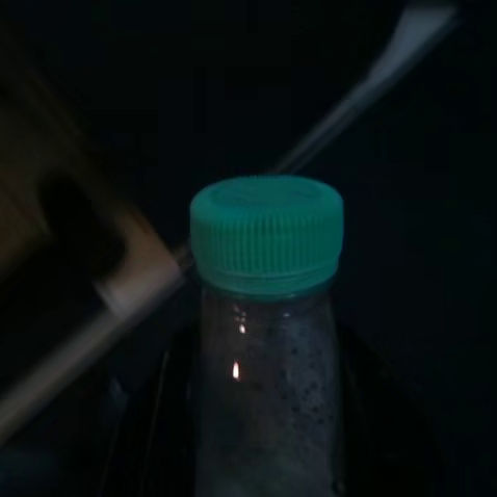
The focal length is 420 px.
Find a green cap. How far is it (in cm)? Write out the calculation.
Pixel: (267, 234)
Endpoints: (190, 237), (342, 237)
Size in the image = 342 − 190 = 152 px
Real size ≈ 2.7 cm
Depth = focal length × real size / size in the image = 420 × 2.7 / 152 = 7.5 cm
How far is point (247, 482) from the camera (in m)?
0.08
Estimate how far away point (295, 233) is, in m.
0.07
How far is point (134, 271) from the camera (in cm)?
68.9
